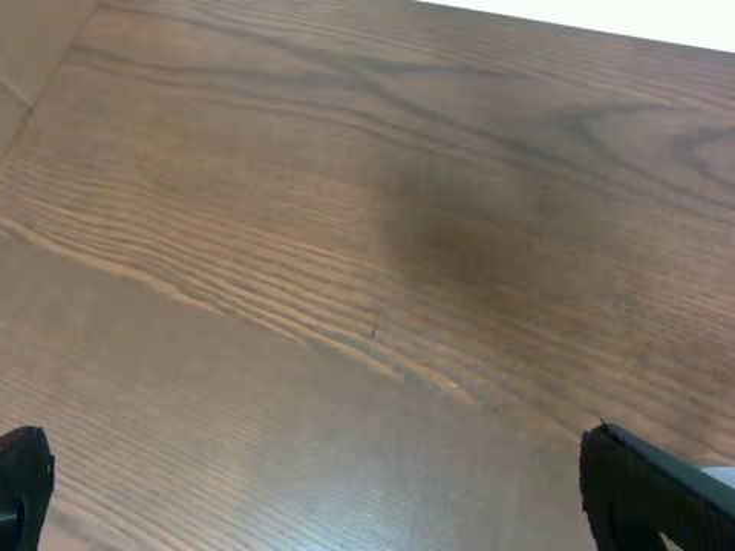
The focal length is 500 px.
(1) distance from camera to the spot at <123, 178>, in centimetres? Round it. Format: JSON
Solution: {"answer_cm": 47}
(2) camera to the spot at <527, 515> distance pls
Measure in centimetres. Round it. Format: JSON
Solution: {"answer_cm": 34}
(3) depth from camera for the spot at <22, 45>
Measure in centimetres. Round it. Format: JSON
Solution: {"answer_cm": 48}
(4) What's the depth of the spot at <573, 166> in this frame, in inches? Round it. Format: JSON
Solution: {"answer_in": 17}
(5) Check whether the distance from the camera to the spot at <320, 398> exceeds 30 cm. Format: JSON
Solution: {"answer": true}
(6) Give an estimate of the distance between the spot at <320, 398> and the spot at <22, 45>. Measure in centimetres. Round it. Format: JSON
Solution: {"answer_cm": 46}
